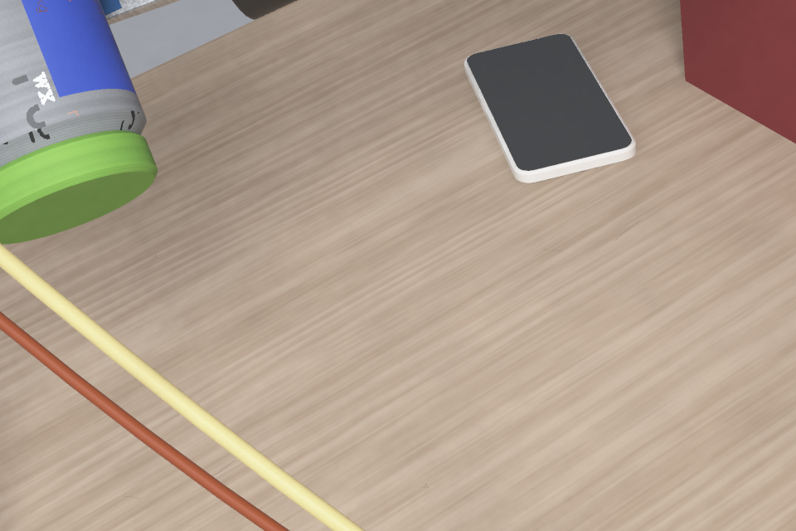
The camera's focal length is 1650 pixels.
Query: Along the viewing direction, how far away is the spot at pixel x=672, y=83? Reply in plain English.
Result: The range from the camera to the spot at pixel x=672, y=83 is 95.4 cm.
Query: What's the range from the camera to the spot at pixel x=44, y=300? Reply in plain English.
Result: The range from the camera to the spot at pixel x=44, y=300 is 40.2 cm.
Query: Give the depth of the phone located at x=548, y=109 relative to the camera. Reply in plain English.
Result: Along the camera's viewing axis, the phone located at x=548, y=109 is 93.8 cm out.
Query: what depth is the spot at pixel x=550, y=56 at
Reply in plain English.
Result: Relative to the camera, the spot at pixel x=550, y=56 sits at a depth of 98.6 cm.
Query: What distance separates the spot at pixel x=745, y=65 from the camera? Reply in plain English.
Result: The spot at pixel x=745, y=65 appears at a camera distance of 89.6 cm.
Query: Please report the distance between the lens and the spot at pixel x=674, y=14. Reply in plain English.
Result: Relative to the camera, the spot at pixel x=674, y=14 sits at a depth of 101.8 cm.
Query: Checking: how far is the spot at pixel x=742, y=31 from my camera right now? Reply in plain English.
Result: The spot at pixel x=742, y=31 lies at roughly 88.4 cm from the camera.
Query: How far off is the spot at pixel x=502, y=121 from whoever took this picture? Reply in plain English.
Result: The depth of the spot at pixel x=502, y=121 is 93.5 cm.
